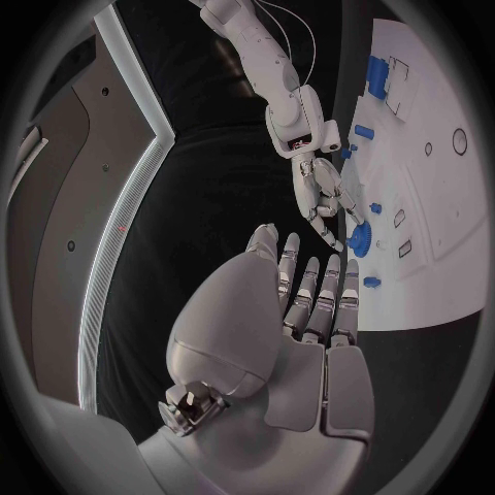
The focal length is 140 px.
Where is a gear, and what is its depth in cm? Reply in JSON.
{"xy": [362, 240], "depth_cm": 22.1}
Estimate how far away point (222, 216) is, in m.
0.752
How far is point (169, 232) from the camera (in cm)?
85.0
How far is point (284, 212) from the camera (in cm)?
65.4
